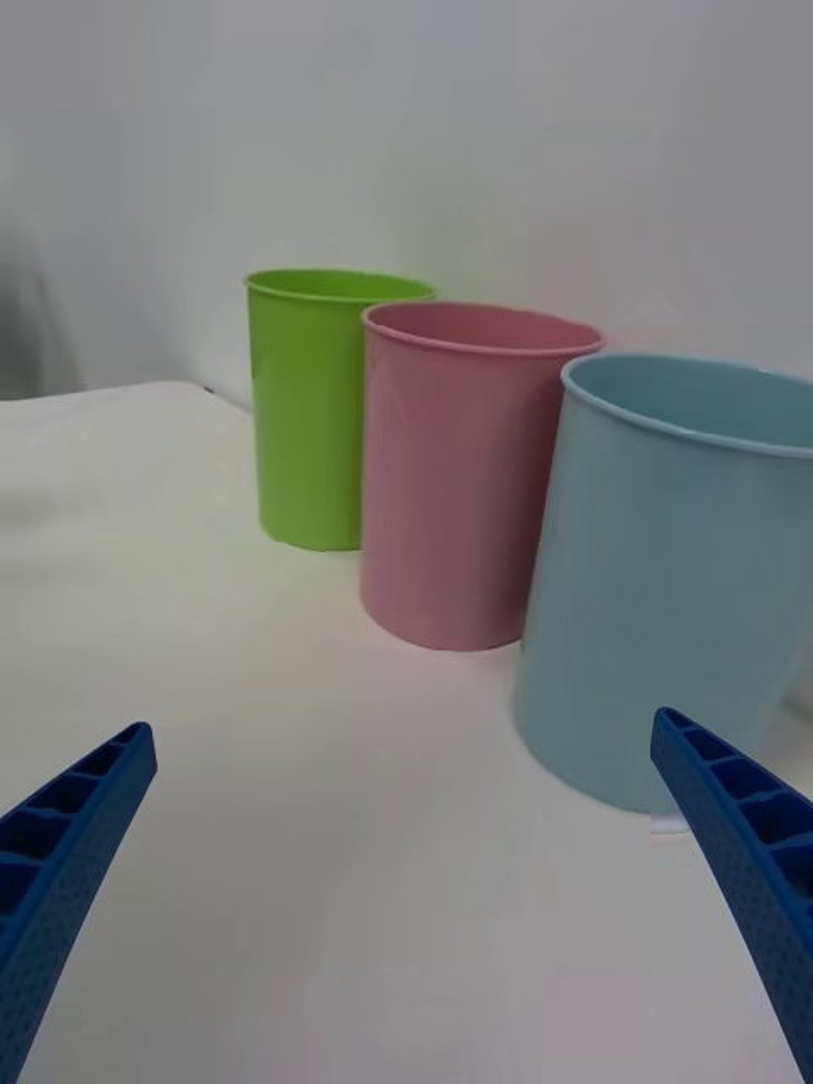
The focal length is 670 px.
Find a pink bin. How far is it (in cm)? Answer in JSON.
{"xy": [458, 431], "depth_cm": 41.0}
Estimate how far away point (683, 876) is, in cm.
33.8
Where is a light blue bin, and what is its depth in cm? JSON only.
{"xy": [681, 532], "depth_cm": 29.4}
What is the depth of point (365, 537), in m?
0.515
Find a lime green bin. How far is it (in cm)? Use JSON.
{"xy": [305, 344], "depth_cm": 51.6}
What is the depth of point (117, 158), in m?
1.015
